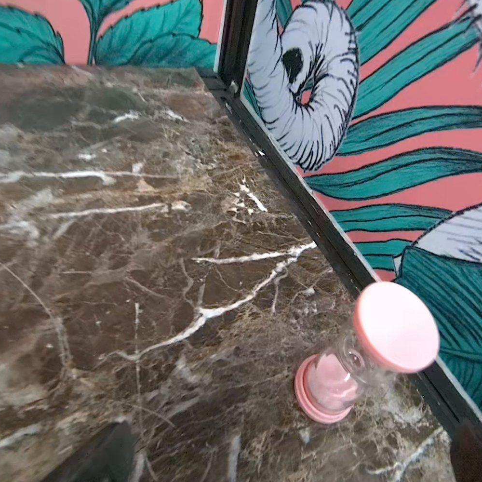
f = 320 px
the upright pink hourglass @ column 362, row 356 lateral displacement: 4 cm to the right
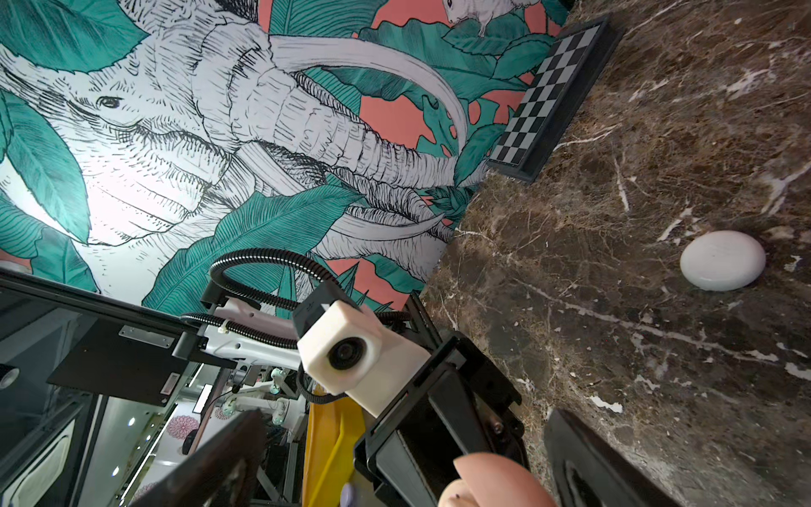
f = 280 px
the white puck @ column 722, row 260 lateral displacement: 27 cm to the right
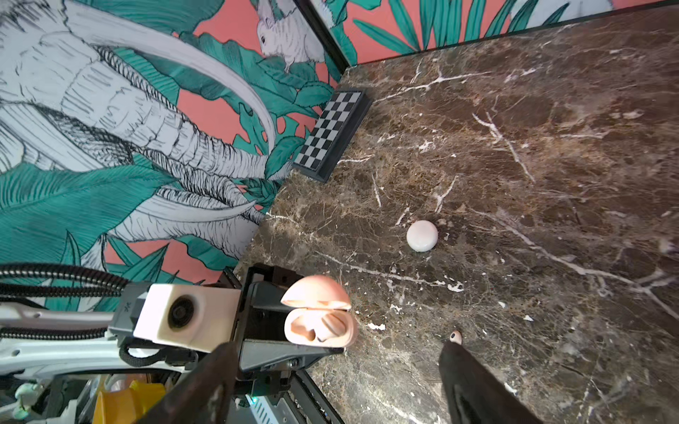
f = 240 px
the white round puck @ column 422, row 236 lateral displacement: 14 cm to the right
